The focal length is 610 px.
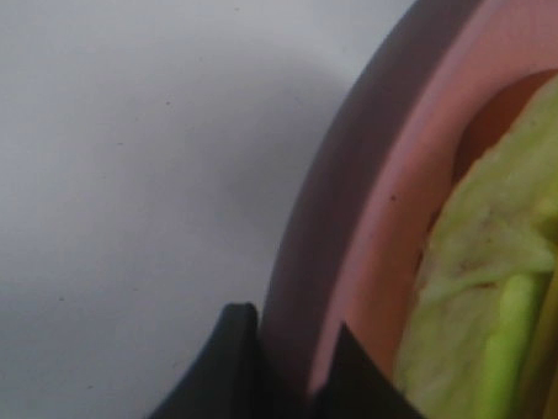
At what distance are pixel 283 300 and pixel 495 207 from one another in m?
0.054

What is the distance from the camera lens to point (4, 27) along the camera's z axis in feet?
0.711

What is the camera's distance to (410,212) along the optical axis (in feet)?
0.414

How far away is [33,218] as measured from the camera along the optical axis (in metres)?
0.239

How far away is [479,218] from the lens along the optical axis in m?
0.123

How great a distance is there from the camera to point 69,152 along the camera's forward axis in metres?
0.240

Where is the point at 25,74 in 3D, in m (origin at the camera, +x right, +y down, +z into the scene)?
(-0.093, -0.049, 0.224)

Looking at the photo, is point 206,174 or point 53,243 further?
point 206,174

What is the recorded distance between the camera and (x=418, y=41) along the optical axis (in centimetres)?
8.9

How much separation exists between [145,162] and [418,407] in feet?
0.559

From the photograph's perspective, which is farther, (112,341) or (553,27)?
(112,341)

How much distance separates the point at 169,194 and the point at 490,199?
17.1 centimetres

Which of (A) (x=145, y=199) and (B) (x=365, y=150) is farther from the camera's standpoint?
(A) (x=145, y=199)

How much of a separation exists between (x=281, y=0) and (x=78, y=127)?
10.7cm

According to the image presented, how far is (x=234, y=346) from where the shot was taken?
0.097 meters

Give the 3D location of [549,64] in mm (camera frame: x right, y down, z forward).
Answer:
(59, -31, 134)

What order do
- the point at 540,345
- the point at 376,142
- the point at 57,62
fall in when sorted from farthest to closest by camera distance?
the point at 57,62
the point at 540,345
the point at 376,142

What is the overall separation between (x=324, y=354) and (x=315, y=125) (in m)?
0.221

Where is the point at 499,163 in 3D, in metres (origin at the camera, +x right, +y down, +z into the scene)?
(0.044, -0.009, 0.124)

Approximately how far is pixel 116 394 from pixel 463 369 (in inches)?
7.90

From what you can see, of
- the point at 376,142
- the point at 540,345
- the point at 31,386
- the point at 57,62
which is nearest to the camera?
the point at 376,142

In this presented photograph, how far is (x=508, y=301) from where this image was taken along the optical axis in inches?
4.64

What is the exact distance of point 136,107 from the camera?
9.85 inches
